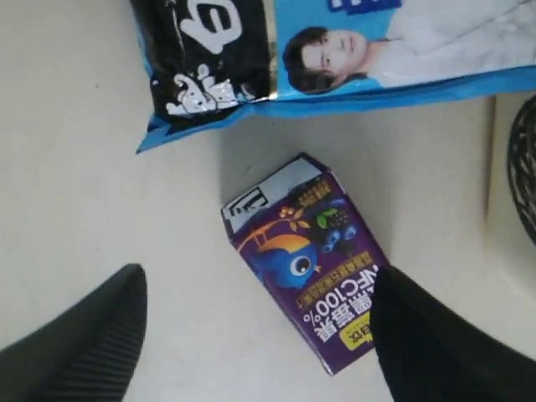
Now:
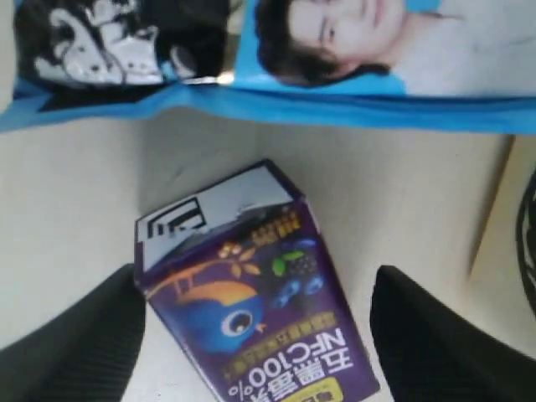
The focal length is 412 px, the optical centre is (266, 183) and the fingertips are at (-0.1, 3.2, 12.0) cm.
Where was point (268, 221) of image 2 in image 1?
[308, 188]
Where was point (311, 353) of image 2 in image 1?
[359, 287]
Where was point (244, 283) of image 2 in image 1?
[300, 235]
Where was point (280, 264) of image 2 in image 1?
[322, 219]
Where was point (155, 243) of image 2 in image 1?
[237, 218]
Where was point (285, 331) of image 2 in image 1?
[336, 270]
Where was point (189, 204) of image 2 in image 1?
[255, 192]
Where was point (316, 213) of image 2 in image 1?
[342, 181]
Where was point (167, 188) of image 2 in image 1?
[239, 184]
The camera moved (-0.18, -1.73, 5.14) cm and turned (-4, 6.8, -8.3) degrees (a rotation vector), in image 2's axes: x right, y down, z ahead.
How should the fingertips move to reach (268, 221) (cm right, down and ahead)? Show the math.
In image 1: (308, 188)
Lens distortion: small
Corrected for the turn = (308, 188) rotated by (4, -6.8, 8.3) degrees = (260, 162)
Parallax in y = 162 - 221 = -59 px
Pixels from centre = 162 - 183 = -21 px
Depth = (focal length * move down - pixels from centre * move ahead) / parallax = (412 * (-1.73) - (-21) * 5.14) / (-59) = (-712.76 - (-107.94)) / (-59) = -604.82 / (-59) = 10.3 cm
Right of the camera = (x - centre x) * depth / focal length = (268 - 266) * 10.3 / 412 = 0.1 cm
Down from the camera = (y - centre y) * depth / focal length = (221 - 183) * 10.3 / 412 = 1.0 cm
Offset = (right, down, depth) - fingertips = (0.1, 1.0, 10.3) - (-0.1, 3.2, 12.0) = (0.2, -2.2, -1.7) cm
Would the fingertips close on that exact spot? no
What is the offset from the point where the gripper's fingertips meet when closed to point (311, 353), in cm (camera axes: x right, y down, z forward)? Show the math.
In image 1: (359, 287)
Lens distortion: small
Corrected for the turn = (359, 287) rotated by (4, -6.8, 8.3) degrees = (295, 264)
Parallax in y = 264 - 353 = -89 px
Pixels from centre = 264 - 183 = 81 px
Depth = (focal length * move down - pixels from centre * move ahead) / parallax = (412 * (-1.73) - 81 * 5.14) / (-89) = (-712.76 - 416.34) / (-89) = -1129.1 / (-89) = 12.7 cm
Right of the camera = (x - centre x) * depth / focal length = (311 - 266) * 12.7 / 412 = 1.4 cm
Down from the camera = (y - centre y) * depth / focal length = (353 - 183) * 12.7 / 412 = 5.2 cm
Offset = (right, down, depth) - fingertips = (1.4, 5.2, 12.7) - (-0.1, 3.2, 12.0) = (1.5, 2.0, 0.7) cm
Would the fingertips close on that exact spot? no
